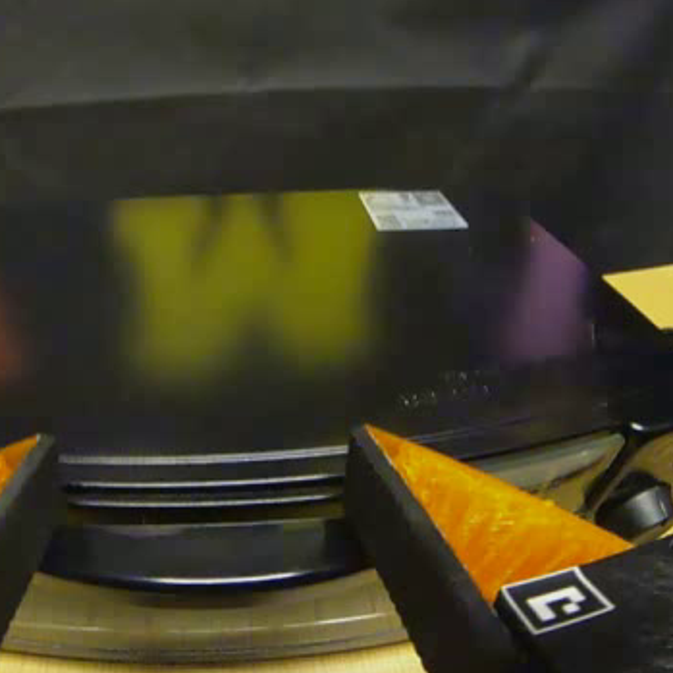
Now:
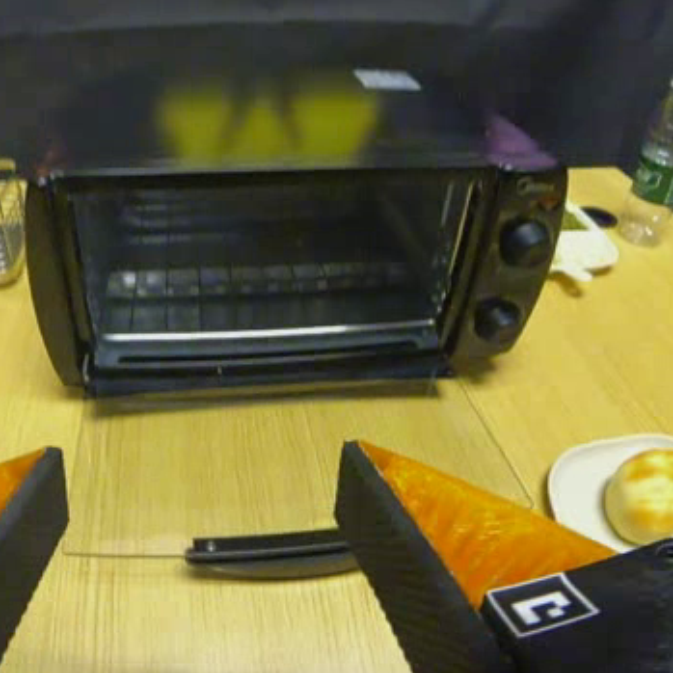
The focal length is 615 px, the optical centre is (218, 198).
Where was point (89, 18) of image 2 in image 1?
[14, 92]
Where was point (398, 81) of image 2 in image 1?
[429, 213]
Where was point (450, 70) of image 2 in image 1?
[480, 148]
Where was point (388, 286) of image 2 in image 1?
hidden
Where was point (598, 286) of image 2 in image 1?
out of view
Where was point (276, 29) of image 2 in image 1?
[257, 102]
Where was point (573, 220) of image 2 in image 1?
hidden
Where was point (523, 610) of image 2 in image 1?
on the gripper
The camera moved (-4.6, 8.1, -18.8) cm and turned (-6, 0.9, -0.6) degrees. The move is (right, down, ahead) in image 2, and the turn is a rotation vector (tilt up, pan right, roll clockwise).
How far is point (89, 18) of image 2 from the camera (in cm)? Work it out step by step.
Match in image 1: (14, 92)
Lens distortion: too large to triangulate
Depth ~ 76.2 cm
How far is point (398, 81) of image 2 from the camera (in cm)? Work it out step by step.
Match in image 1: (429, 213)
Lens distortion: too large to triangulate
Depth ~ 49.5 cm
